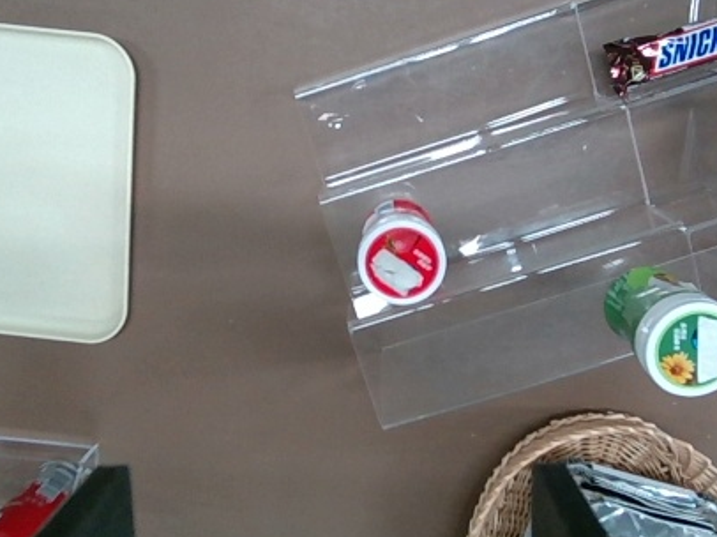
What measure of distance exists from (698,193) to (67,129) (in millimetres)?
502

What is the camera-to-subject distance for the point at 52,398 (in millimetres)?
620

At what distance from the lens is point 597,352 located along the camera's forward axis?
1.606 feet

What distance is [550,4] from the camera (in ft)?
1.681

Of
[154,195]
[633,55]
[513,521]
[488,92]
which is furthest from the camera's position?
[513,521]

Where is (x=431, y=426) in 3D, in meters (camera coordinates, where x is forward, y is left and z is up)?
(0.604, -0.063, -0.135)

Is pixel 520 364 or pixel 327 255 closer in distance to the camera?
pixel 520 364

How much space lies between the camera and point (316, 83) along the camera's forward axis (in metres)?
0.538

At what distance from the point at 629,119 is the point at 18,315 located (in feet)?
1.713

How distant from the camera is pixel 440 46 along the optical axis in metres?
0.523

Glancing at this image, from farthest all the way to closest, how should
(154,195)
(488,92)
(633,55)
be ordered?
(154,195) → (488,92) → (633,55)

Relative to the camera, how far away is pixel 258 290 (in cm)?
58.5

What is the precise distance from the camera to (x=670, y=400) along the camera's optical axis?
592mm

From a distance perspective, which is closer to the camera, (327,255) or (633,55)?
(633,55)

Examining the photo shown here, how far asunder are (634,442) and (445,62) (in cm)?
34.1

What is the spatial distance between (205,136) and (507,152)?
0.239 m

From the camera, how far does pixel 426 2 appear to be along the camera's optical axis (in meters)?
0.518

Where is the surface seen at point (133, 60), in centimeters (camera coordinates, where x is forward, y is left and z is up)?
(54.3, 17.4, 16.1)

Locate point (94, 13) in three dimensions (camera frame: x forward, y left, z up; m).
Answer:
(0.536, 0.202, 0.196)

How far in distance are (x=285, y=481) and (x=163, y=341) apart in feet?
0.530

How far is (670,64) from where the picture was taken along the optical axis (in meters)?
0.458

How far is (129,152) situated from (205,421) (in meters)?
0.236

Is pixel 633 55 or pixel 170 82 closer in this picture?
pixel 633 55
